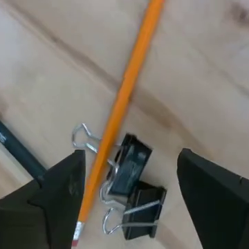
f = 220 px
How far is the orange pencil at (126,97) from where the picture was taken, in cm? Approx. 13.4 centimetres.
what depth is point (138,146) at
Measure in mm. Approx. 125 millimetres.
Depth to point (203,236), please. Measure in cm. Approx. 8.6 centimetres.
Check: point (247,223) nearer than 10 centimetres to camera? Yep.
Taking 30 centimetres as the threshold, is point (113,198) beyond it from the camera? Nope.
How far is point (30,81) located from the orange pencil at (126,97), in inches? Approx. 2.8 inches.
